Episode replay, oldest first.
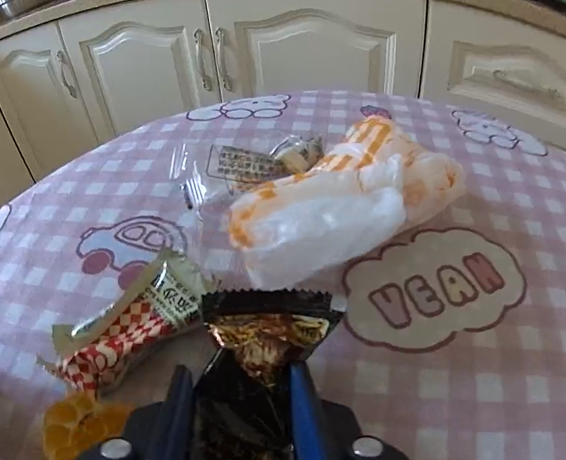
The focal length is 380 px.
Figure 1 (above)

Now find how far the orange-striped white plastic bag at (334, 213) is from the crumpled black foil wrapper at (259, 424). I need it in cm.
Roughly 7.1 cm

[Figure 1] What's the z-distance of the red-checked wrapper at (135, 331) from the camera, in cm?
Roughly 13.1 cm

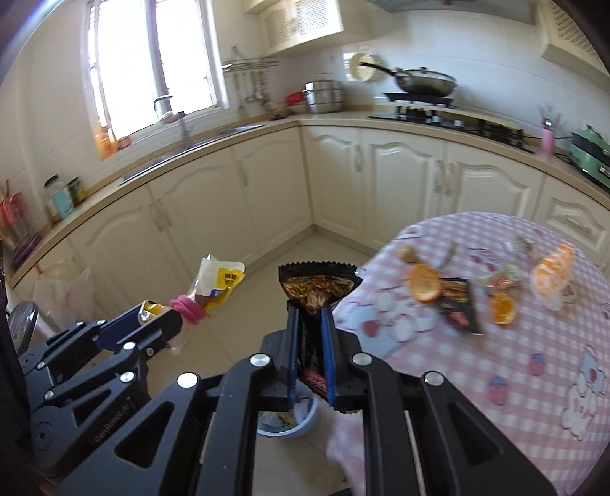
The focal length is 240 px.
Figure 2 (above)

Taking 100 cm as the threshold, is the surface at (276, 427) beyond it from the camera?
No

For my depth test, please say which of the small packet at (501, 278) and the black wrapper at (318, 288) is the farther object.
The small packet

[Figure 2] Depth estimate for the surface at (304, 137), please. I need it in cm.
Roughly 119.3 cm

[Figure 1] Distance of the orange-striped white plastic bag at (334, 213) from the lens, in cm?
Roughly 12.6 cm

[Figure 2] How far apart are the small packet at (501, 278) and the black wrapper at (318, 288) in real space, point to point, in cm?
Roughly 25.9 cm

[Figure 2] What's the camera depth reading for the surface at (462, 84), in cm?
Roughly 80.1 cm

